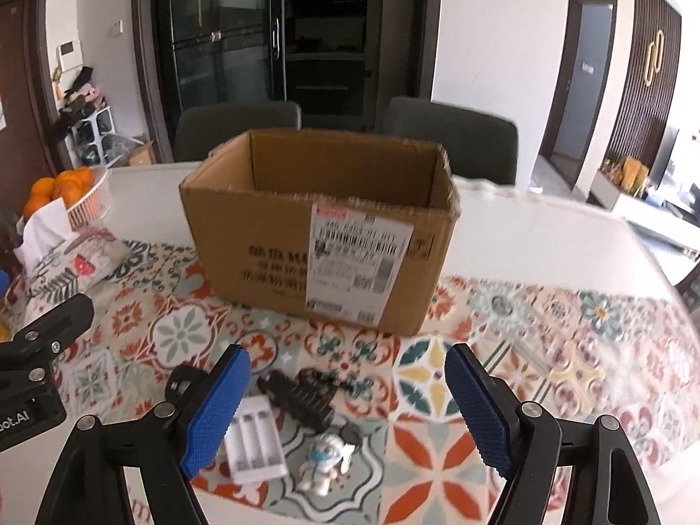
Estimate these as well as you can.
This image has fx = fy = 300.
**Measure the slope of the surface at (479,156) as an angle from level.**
65 deg

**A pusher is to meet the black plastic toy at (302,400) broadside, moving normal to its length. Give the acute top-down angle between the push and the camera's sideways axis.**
61 deg

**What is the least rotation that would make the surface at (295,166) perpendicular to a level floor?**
3 deg

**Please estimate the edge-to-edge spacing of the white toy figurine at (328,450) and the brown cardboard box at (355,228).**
115 millimeters

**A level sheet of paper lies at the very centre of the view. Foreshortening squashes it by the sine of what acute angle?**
43 deg

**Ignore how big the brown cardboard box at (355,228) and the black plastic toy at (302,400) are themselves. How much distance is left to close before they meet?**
74 millimeters

